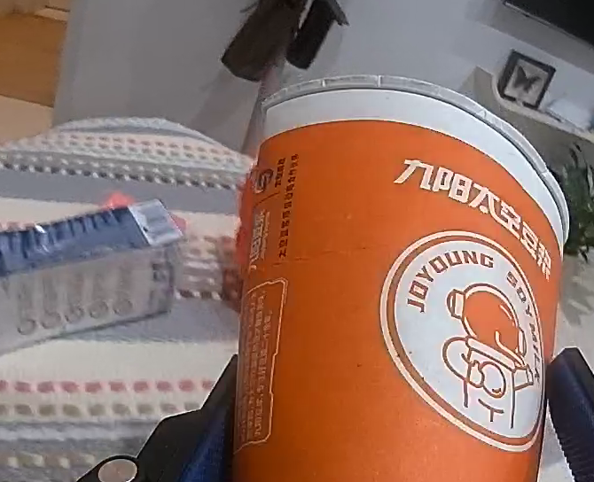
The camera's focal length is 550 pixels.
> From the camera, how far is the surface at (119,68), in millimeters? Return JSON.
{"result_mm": 1698}
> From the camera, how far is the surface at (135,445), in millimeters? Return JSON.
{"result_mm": 244}
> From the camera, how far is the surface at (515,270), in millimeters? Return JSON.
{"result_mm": 99}
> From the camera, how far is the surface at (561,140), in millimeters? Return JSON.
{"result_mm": 1878}
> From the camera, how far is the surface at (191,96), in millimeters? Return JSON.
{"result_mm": 1768}
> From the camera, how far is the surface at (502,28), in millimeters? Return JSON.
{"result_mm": 1656}
